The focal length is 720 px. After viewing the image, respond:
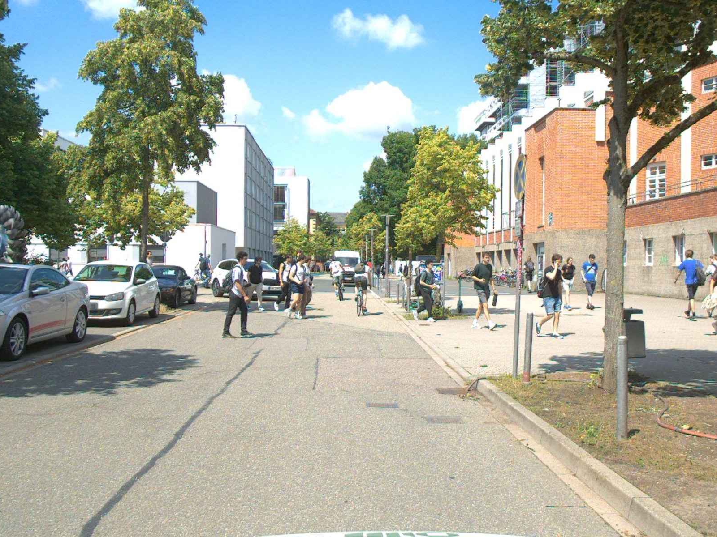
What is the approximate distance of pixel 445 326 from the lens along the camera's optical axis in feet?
62.8

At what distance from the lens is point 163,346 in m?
13.8

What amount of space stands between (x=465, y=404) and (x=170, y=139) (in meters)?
14.2

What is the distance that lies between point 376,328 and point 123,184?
8.26m

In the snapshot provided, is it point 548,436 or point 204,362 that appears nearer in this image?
point 548,436

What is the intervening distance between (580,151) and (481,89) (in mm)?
29463

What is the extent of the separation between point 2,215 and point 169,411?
66.3ft

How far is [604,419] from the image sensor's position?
6.86m

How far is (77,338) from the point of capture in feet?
43.5

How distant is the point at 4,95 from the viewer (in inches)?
1128

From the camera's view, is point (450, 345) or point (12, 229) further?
point (12, 229)

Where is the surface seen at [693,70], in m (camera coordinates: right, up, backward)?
(3.99, 2.24, -8.56)

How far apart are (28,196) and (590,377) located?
81.5ft

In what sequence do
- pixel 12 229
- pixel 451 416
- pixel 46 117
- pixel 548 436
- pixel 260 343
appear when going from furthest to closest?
pixel 46 117 → pixel 12 229 → pixel 260 343 → pixel 451 416 → pixel 548 436

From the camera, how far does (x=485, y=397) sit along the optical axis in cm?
906

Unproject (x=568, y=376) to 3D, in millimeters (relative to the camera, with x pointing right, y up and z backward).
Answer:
(3030, -1477, -10400)

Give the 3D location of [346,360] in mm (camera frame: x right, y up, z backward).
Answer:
(-209, -1508, -12411)

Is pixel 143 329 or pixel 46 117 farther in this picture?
pixel 46 117

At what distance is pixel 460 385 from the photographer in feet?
32.9

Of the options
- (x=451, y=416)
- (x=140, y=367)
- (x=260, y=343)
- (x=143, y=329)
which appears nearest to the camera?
(x=451, y=416)

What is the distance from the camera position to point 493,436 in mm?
6880

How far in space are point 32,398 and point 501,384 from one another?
222 inches

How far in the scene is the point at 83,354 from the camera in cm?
1237
